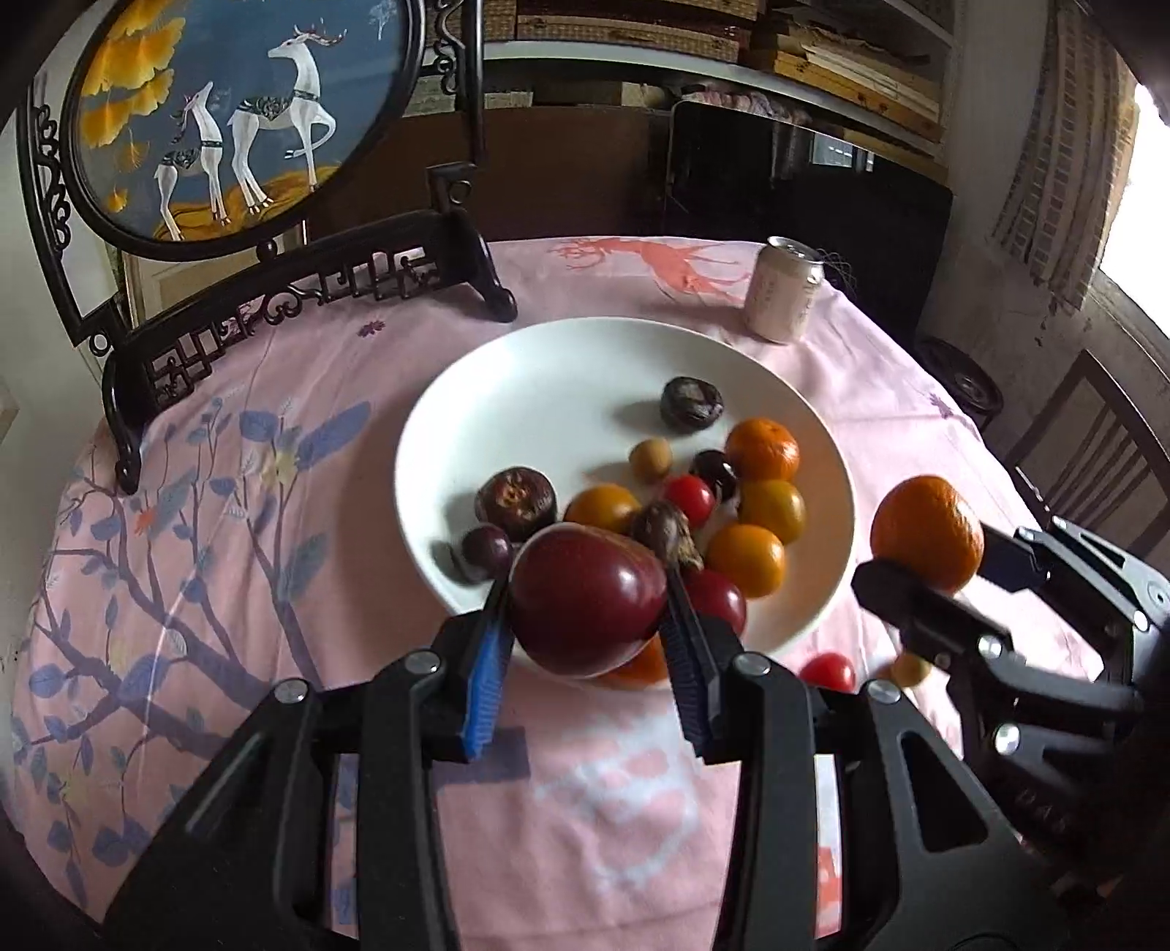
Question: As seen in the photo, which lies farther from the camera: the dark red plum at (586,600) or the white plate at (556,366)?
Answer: The white plate

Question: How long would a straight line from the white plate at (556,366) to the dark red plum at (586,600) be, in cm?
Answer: 23.3 cm

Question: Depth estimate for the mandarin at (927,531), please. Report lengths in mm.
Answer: 97 mm

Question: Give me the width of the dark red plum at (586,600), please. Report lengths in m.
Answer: 0.037 m

